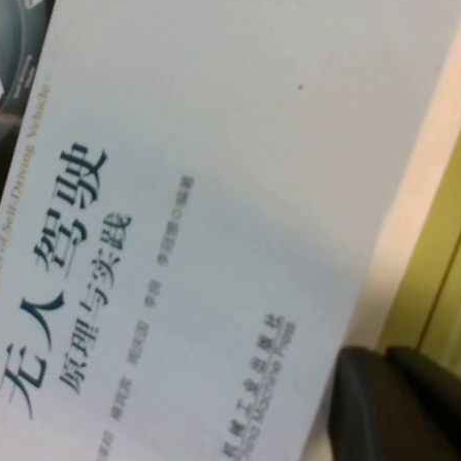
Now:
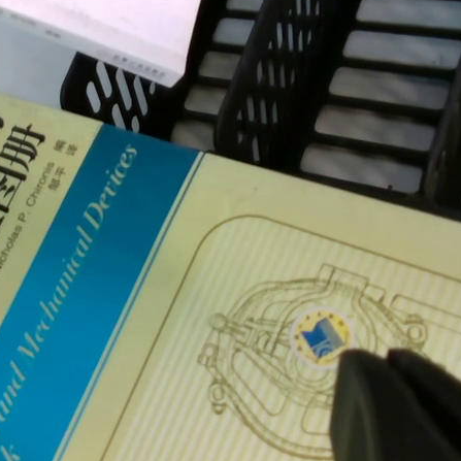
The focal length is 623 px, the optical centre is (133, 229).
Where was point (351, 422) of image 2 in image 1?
on the gripper
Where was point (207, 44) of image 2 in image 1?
out of view
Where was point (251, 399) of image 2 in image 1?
out of view
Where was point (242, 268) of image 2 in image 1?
out of view
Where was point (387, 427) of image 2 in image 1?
on the gripper
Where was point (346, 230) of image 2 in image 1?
out of view
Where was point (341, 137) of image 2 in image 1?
out of view
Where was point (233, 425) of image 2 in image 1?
out of view
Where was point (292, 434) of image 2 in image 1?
out of view
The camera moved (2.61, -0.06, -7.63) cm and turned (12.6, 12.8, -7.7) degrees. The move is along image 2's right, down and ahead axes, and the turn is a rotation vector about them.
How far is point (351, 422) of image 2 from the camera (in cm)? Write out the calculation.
Same point in image 1: it moves with the camera, so can't triangulate
Depth ~ 10.5 cm
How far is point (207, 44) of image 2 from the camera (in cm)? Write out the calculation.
Same point in image 1: out of view, so can't triangulate
Depth ~ 37.7 cm
